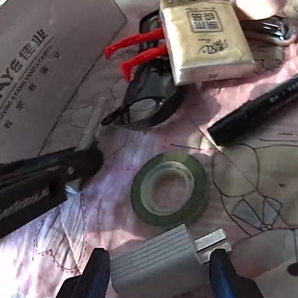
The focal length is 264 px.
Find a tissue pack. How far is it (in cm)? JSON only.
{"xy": [203, 35], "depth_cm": 15.6}
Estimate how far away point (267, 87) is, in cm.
15.8
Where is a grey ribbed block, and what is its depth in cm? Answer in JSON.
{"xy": [151, 267], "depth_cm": 11.7}
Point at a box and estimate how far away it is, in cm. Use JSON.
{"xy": [23, 74], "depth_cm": 20.5}
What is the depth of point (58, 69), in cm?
23.4
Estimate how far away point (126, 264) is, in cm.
12.2
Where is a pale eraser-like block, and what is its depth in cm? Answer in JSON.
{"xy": [258, 1], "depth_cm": 14.5}
